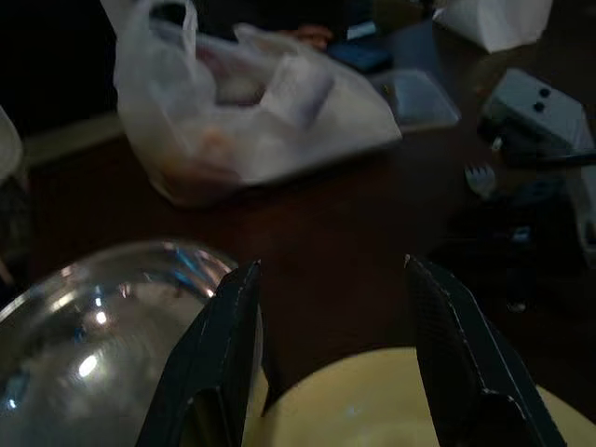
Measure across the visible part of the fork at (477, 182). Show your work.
Physical span ≈ 2.5 cm
Edge pixels: (467, 184), (496, 181)
Span in the image = √((496 - 467)² + (184 - 181)²) = 29 px
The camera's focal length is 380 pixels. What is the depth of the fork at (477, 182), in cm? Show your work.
Depth = focal length × physical span / span in the image = 380 × 2.5 / 29 = 32.8 cm
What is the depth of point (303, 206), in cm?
37.5
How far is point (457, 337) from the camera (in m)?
0.07
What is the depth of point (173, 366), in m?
0.07
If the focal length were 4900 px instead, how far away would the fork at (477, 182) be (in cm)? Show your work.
Depth = focal length × physical span / span in the image = 4900 × 2.5 / 29 = 422.4 cm
